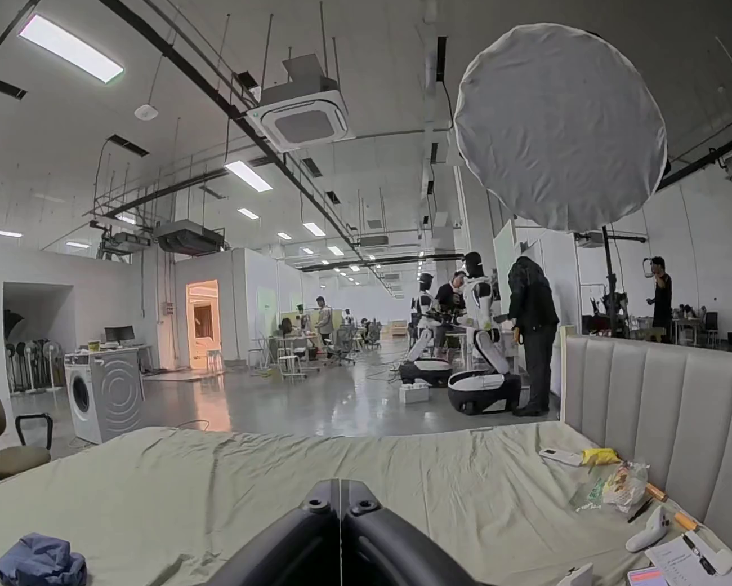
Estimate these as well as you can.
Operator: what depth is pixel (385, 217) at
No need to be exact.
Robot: About 871 centimetres.
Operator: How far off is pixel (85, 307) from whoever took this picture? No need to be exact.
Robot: About 534 centimetres.
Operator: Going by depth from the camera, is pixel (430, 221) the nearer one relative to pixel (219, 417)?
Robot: No.
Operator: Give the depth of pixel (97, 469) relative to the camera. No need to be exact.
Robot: About 72 centimetres.
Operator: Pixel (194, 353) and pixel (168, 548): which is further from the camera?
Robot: Pixel (194, 353).
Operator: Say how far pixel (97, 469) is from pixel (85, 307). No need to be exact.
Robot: About 706 centimetres.
